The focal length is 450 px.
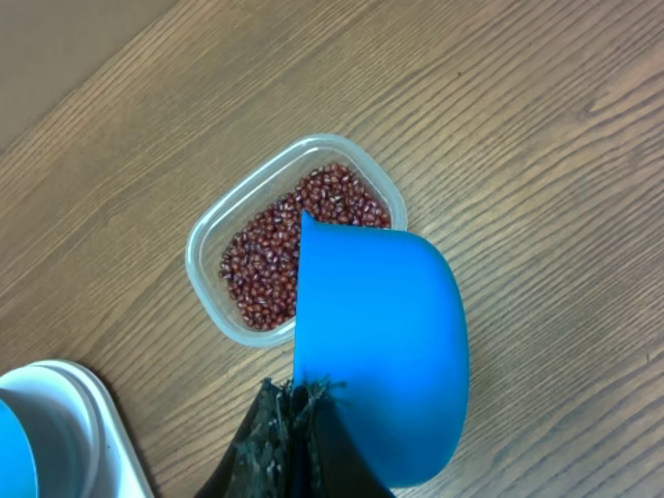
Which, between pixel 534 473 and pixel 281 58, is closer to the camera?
pixel 534 473

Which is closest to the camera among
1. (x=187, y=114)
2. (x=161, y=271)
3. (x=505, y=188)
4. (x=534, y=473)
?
(x=534, y=473)

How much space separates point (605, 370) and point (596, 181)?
0.454ft

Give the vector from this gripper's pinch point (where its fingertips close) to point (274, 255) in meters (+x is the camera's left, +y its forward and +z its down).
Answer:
(0.039, 0.250, -0.030)

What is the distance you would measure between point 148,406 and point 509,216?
1.140 ft

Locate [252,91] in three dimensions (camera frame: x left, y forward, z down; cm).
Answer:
(7.9, 43.5, -15.4)

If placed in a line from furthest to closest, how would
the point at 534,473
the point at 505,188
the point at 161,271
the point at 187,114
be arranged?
the point at 187,114 → the point at 161,271 → the point at 505,188 → the point at 534,473

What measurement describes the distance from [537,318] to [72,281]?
0.426m

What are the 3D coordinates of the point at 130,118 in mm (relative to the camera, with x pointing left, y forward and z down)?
(214, 462, -139)

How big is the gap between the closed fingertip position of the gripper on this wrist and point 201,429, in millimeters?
326

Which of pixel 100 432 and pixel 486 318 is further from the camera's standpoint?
pixel 100 432

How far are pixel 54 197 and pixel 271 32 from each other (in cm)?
28.9

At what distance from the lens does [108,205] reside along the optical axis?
17.57 inches

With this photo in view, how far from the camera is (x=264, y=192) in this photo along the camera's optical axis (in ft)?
1.144

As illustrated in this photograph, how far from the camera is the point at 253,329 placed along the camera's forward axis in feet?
1.093

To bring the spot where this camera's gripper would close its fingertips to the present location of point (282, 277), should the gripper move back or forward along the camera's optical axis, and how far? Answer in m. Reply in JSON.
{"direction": "forward", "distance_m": 0.241}

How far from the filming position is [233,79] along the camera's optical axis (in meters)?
0.443

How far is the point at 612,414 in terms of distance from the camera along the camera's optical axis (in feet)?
1.042

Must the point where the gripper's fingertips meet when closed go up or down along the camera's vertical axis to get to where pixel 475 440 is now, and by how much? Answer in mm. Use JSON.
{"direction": "down", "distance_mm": 105}

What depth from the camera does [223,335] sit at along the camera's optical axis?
391 millimetres

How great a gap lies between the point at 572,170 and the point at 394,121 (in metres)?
0.146

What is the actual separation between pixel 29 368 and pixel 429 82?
1.432 ft

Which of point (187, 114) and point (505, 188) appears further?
point (187, 114)

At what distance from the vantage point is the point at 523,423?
0.328 m

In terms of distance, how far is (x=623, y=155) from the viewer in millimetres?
350

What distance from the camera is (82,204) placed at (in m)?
0.455

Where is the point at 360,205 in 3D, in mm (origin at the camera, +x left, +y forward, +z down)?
(-21, 341, -33)
